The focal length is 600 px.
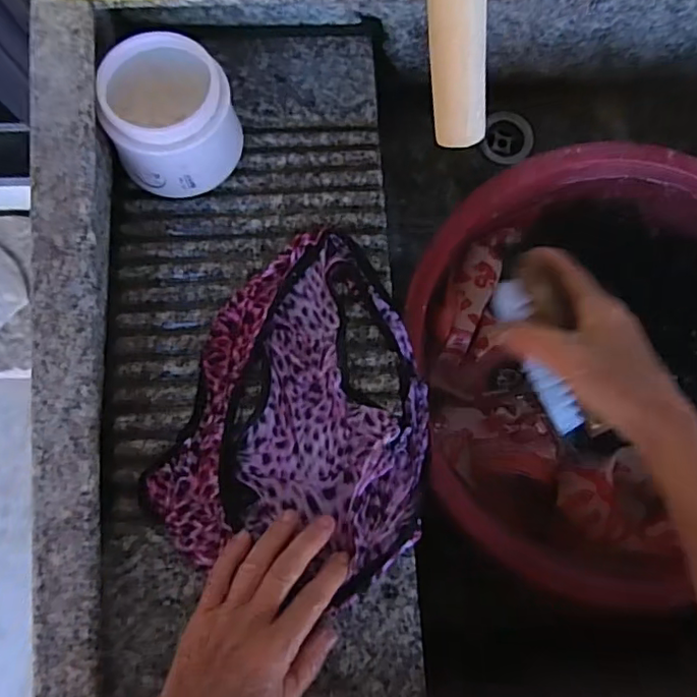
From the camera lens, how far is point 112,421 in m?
0.44

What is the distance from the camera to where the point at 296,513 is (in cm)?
42.3

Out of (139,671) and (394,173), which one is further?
(394,173)

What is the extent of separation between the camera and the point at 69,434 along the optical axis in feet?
1.25

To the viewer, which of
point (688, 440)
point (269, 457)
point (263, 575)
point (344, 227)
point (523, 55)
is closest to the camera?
point (688, 440)

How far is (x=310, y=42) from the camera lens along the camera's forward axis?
0.54 metres

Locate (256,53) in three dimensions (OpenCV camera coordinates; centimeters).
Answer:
(-8.1, -26.2, 53.0)

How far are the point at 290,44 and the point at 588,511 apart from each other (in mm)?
483

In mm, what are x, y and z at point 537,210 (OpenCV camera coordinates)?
(174, -127, 545)

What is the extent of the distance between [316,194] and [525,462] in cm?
29.0

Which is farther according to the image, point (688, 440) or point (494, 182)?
point (494, 182)

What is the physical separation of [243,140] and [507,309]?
10.73 inches

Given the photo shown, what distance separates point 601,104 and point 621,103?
0.072ft

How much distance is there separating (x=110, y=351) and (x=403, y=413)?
225 millimetres

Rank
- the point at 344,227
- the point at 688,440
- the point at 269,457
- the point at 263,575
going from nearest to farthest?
1. the point at 688,440
2. the point at 263,575
3. the point at 269,457
4. the point at 344,227

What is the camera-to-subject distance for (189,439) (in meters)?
0.43

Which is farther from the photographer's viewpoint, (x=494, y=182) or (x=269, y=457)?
(x=494, y=182)

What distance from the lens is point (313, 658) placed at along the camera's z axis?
15.19 inches

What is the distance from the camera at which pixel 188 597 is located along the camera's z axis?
41.0cm

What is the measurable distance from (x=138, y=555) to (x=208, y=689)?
107 mm

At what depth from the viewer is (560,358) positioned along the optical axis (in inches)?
14.14

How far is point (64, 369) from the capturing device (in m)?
0.38

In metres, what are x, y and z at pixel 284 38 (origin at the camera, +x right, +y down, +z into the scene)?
(-0.057, -0.279, 0.535)
